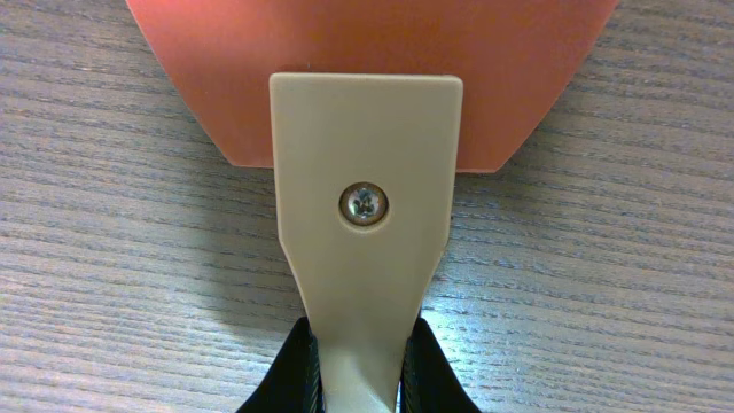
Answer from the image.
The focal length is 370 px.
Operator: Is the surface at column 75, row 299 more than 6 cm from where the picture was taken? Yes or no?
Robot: Yes
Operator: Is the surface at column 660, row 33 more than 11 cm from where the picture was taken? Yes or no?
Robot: No
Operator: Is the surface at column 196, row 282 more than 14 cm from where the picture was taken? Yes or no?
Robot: No
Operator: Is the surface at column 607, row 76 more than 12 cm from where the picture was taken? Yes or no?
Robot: No
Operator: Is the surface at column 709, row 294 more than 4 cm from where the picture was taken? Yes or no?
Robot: Yes
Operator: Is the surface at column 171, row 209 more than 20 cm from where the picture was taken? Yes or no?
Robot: No
